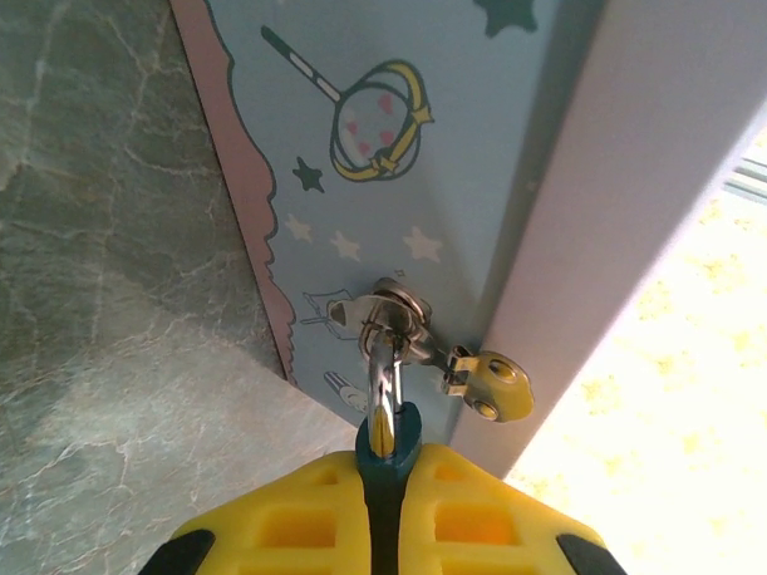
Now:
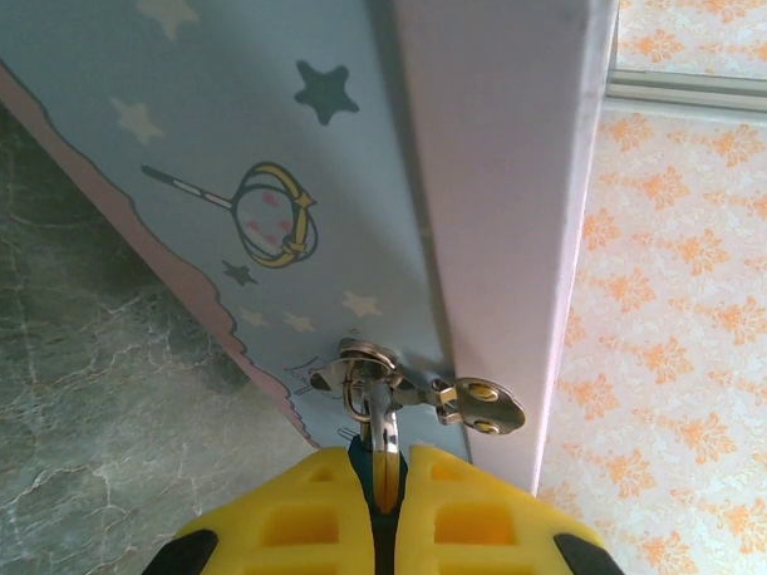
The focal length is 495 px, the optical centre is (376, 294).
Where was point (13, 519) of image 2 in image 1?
[29, 494]
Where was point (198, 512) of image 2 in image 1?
[194, 499]
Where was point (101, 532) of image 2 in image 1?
[105, 514]
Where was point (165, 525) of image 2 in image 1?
[162, 509]
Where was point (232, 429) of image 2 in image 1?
[246, 414]
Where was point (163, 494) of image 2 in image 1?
[171, 476]
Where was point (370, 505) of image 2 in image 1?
on the gripper
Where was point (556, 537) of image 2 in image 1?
on the gripper
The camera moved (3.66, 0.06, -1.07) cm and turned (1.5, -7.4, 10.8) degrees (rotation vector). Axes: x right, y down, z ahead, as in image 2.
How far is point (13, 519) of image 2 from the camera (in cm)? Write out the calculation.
Same point in image 1: (29, 494)
Lens distortion: small
With the camera's turn undone = (29, 494) rotated by (-1.5, 7.4, -10.8) degrees = (154, 546)
Shift in x = 154 − 13 = 141 px
Pixels from centre = 154 − 376 = -222 px
Depth = (focal length × move right − pixels from centre × move ahead) ÷ shift = (495 × 3.66 − (-222) × (-1.07)) ÷ 141 = (1811.7 − 237.54) ÷ 141 = 1574.16 ÷ 141 = 11.2 cm
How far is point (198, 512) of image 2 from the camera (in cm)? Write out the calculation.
Same point in image 1: (194, 499)
Lens distortion: small
With the camera's turn undone = (194, 499) rotated by (-1.5, 7.4, -10.8) degrees = (303, 531)
Shift in x = 303 − 198 = 105 px
Pixels from centre = 303 − 376 = -73 px
Depth = (focal length × move right − pixels from centre × move ahead) ÷ shift = (495 × 3.66 − (-73) × (-1.07)) ÷ 105 = (1811.7 − 78.11) ÷ 105 = 1733.59 ÷ 105 = 16.5 cm
